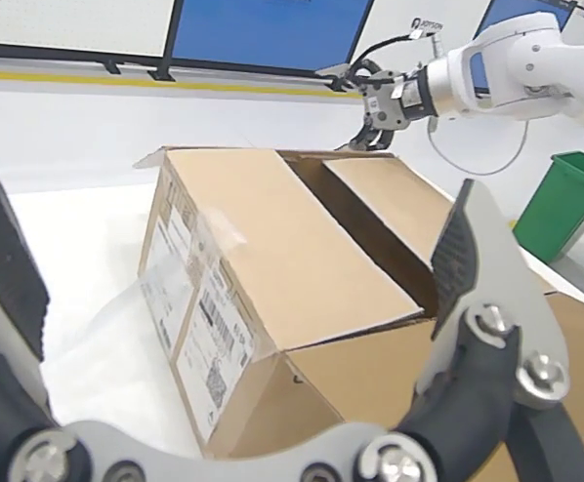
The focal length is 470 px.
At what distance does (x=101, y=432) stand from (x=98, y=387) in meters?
0.376

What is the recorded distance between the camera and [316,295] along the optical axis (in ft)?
1.130

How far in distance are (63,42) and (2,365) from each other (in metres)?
2.702

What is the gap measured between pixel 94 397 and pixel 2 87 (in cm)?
219.2

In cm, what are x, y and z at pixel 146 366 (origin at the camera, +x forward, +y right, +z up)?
(43.8, -13.3, -11.6)

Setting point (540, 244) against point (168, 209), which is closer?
point (168, 209)

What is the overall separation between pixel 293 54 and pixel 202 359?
122.15 inches

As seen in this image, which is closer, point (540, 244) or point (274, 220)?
point (274, 220)

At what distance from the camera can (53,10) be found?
2.119 meters

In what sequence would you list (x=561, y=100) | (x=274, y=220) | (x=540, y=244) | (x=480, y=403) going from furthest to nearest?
(x=540, y=244) → (x=561, y=100) → (x=274, y=220) → (x=480, y=403)

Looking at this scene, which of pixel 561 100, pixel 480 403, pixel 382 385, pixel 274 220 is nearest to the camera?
pixel 480 403

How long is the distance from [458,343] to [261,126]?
103.60 inches

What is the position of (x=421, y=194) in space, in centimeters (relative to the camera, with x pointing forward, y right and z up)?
(54.2, 14.3, 5.3)

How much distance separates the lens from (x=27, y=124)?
1.833 m

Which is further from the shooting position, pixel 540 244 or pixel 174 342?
pixel 540 244

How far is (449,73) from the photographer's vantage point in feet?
1.683

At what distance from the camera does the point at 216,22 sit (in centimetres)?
268.9

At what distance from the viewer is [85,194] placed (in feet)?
1.931

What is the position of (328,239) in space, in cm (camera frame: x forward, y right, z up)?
(39.9, 3.0, 0.2)

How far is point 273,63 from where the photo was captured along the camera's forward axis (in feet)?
10.265

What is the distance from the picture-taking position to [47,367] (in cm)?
39.9

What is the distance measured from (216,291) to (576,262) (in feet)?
8.024

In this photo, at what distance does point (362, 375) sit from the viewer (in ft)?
0.972
